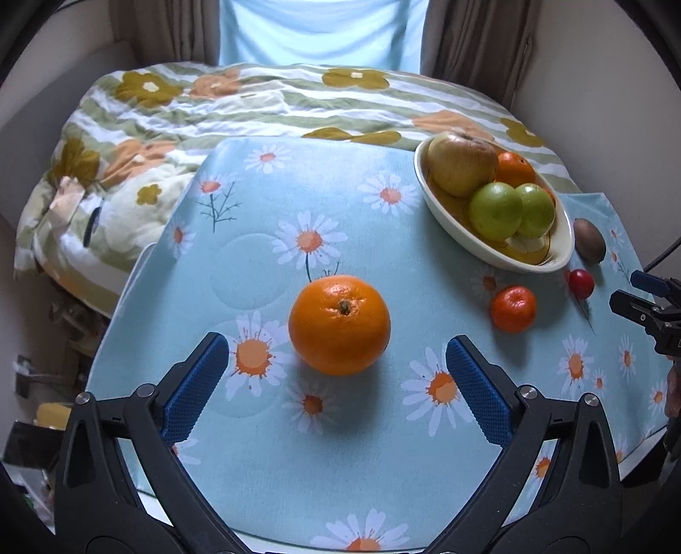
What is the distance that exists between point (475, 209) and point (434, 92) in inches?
37.03

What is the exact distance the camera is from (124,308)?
134mm

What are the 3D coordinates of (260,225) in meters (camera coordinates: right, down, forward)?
(-0.069, -0.031, 0.223)

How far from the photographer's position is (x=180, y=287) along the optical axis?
185 millimetres

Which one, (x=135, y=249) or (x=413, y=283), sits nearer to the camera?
(x=413, y=283)

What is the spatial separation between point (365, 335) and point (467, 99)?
45.21 inches

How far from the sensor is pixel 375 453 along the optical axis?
131 mm

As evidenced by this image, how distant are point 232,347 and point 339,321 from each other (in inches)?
3.41

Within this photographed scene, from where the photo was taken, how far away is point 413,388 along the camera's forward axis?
15.6cm

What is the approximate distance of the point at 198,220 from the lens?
0.735 ft

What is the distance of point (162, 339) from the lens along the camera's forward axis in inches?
6.30

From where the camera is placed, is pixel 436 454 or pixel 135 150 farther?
pixel 135 150

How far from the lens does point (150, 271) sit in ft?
0.527

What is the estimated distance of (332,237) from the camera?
0.721ft

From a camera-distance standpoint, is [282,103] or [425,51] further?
[425,51]

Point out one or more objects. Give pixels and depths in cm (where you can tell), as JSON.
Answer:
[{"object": "large orange", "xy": [339, 324], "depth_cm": 13.0}, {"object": "red fruit", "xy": [581, 284]}, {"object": "cream bowl", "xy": [447, 222], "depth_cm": 19.7}, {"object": "kiwi", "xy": [588, 240]}, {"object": "small tangerine", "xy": [513, 308], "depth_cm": 16.1}]

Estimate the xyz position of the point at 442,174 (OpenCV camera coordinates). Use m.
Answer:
(0.096, -0.080, 0.221)

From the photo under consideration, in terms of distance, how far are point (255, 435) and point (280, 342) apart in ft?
0.220
